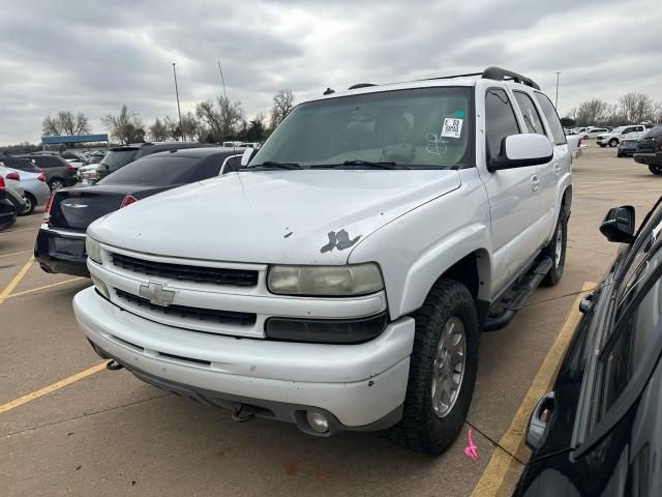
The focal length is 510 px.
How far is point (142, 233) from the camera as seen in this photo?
7.96 feet

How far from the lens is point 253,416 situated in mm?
2172

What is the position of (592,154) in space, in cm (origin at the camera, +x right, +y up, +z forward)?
(1827, 655, 3544)

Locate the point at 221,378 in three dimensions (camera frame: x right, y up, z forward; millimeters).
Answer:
(-440, -524, 2045)

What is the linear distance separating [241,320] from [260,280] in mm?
222

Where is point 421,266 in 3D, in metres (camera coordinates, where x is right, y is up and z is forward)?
(0.39, -0.08, 2.18)

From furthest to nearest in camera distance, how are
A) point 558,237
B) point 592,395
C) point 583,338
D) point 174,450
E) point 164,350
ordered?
1. point 558,237
2. point 174,450
3. point 164,350
4. point 583,338
5. point 592,395

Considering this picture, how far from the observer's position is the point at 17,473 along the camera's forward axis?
8.71 feet

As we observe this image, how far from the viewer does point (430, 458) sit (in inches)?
101

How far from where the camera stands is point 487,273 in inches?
116

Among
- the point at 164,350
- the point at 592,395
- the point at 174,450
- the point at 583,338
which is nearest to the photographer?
the point at 592,395

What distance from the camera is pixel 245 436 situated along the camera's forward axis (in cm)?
290

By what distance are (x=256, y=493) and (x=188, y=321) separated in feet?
2.99

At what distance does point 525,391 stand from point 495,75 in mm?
2390

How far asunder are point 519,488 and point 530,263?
3108mm

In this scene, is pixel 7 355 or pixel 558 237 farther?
pixel 558 237

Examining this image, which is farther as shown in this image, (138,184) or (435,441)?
(138,184)

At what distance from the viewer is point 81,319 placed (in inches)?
108

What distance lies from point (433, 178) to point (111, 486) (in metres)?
2.26

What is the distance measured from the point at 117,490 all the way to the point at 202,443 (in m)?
0.49

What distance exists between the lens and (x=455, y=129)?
10.2 ft

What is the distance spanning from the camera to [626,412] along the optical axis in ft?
3.59

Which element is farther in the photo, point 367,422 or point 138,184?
point 138,184
